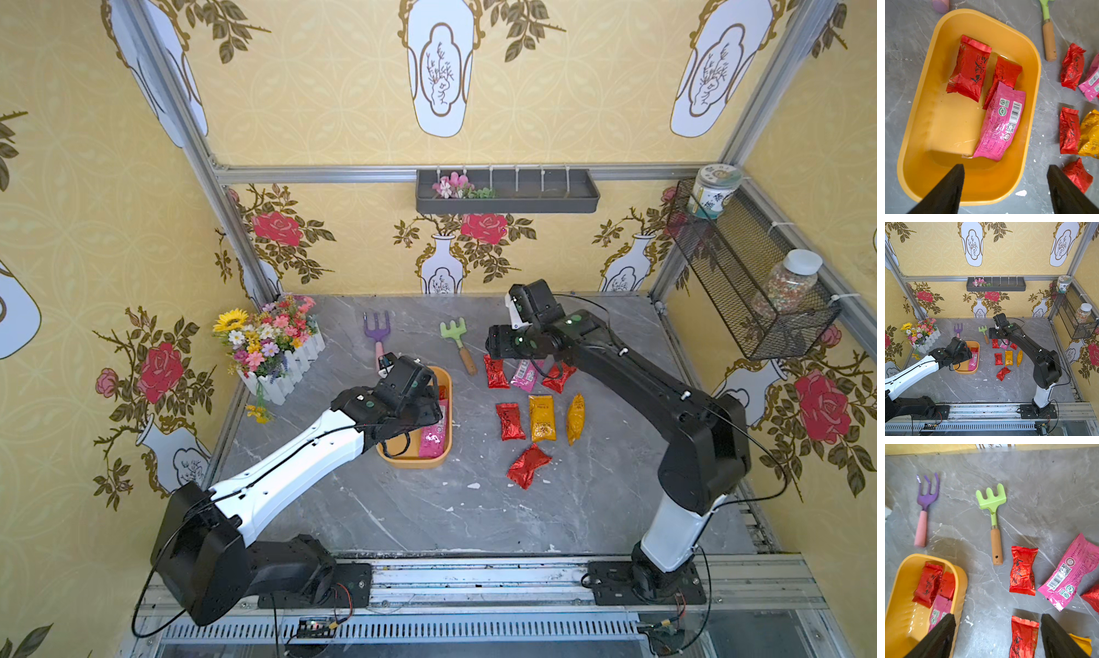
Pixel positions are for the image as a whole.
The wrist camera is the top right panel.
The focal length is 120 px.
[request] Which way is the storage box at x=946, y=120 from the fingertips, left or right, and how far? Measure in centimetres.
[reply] left 10.0 cm
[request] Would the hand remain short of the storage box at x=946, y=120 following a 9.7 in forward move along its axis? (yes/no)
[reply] no
